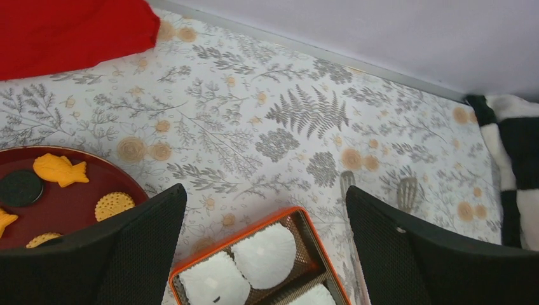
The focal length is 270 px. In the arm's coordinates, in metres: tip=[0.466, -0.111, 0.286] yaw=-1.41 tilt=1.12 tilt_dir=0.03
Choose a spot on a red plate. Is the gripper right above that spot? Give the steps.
Red plate: at (60, 214)
Going straight down, the gripper lands at: (218, 208)
Offset right in the picture: about -0.203 m
Offset up in the picture: about -0.013 m
Picture right, in the arm's axes = (cos(yaw), sin(yaw)) = (cos(-1.41), sin(-1.41)) = (0.160, -0.987)
Picture up, in the arm's axes = (-sin(yaw), cos(yaw)) = (0.987, 0.160)
Move = offset right * picture right + offset up * picture up = -0.203 * (0.160, -0.987) + (-0.013) * (0.987, 0.160) = (-0.045, 0.198) m
Goal = tip + move = (0.466, -0.111) + (-0.045, 0.198) = (0.421, 0.087) m
Distance to move = sqrt((-0.045)^2 + 0.198^2) = 0.203 m
Lined up (within 0.02 m)? 0.203 >= 0.02, so no
